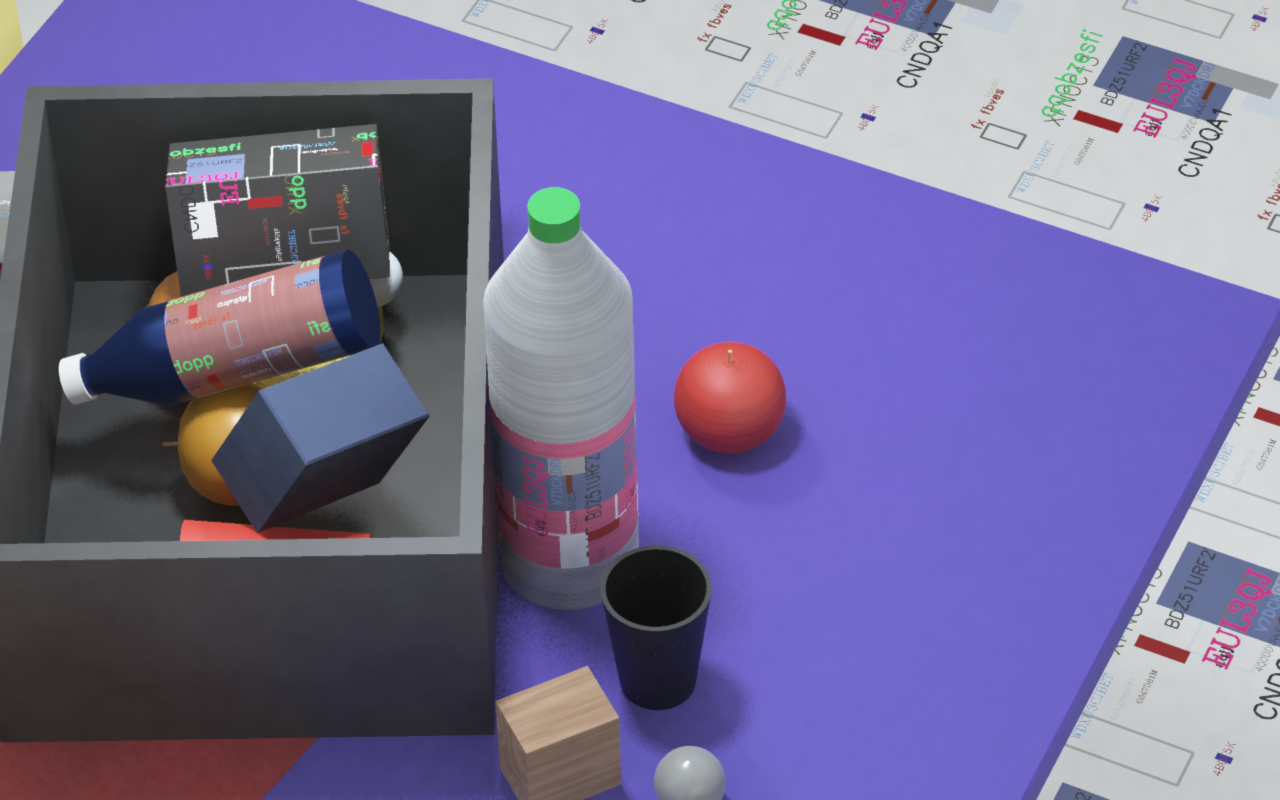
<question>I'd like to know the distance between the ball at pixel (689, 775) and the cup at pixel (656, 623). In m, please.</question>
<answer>approximately 0.13 m</answer>
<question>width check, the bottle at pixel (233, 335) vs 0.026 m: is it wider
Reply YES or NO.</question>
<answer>YES</answer>
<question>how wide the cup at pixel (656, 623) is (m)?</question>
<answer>approximately 0.06 m</answer>
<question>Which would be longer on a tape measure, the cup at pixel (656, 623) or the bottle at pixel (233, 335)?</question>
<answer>the bottle</answer>
